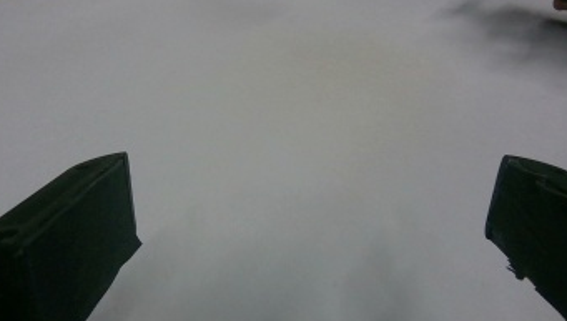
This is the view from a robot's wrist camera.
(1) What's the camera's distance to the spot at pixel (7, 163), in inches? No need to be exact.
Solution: 7 inches.
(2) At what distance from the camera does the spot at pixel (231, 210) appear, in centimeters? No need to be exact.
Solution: 18 centimeters.
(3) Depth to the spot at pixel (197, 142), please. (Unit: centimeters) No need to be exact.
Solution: 21 centimeters.
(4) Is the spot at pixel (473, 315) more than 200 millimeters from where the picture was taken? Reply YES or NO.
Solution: NO.
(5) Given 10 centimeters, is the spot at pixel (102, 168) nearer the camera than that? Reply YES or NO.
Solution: YES.
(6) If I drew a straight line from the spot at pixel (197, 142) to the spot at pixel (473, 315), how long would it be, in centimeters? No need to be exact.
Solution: 16 centimeters.
